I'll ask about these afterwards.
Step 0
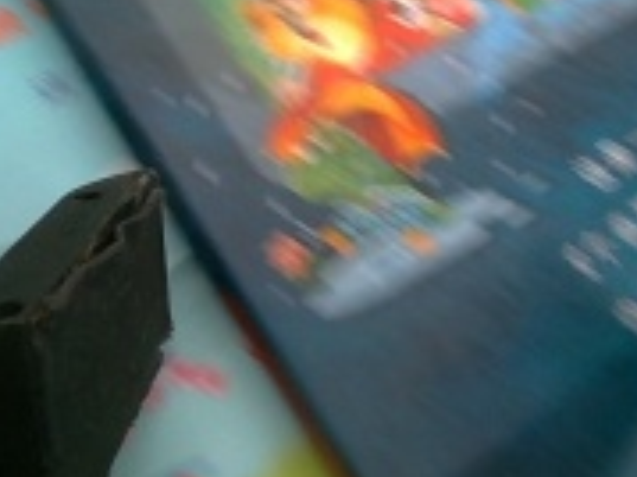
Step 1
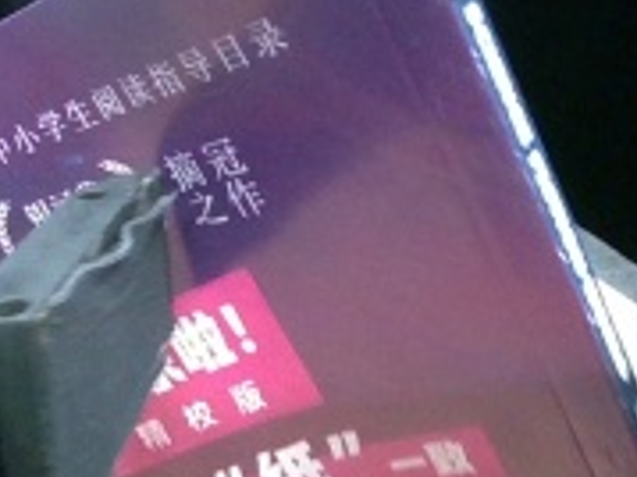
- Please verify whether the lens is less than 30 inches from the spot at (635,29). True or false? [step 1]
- false
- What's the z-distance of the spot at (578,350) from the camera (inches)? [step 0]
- around 4.4 inches
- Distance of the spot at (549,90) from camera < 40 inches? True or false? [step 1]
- false
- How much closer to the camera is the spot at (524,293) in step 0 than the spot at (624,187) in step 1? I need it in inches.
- 49.5 inches
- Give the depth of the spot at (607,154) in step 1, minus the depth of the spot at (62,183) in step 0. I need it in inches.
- 50.1 inches
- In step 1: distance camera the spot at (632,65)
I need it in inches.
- around 50.8 inches
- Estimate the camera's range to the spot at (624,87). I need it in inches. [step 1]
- around 51.6 inches
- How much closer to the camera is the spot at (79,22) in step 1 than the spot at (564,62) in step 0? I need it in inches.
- 1.4 inches
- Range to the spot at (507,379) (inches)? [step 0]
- around 4.3 inches
